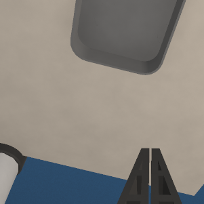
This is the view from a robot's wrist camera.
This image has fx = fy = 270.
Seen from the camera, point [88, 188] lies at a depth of 1.909 metres.
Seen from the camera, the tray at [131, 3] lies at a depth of 0.396 metres.
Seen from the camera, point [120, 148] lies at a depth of 0.574 metres.
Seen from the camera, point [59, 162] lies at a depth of 0.615 metres.
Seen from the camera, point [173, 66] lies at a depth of 0.449 metres.
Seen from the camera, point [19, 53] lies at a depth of 0.469 metres.
